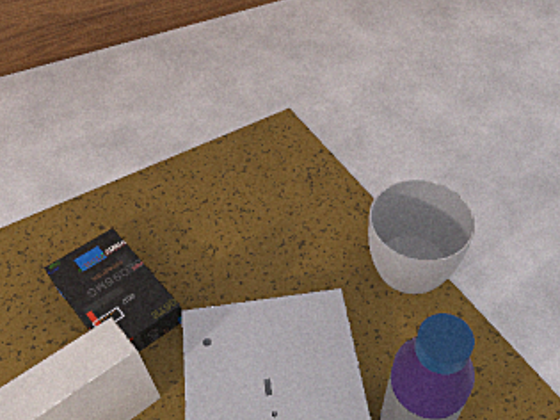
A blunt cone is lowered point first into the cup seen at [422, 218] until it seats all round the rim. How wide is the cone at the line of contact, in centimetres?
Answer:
8 centimetres.
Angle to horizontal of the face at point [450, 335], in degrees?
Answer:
0 deg.
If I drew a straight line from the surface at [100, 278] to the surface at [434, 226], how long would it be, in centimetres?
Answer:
27 centimetres.
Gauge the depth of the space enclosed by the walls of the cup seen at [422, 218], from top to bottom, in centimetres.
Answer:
6 centimetres.
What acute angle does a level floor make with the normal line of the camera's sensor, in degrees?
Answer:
50 deg.
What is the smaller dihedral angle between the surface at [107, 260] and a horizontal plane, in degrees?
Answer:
0 deg.
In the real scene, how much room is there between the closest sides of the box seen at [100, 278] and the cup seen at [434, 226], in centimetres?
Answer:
15 centimetres.
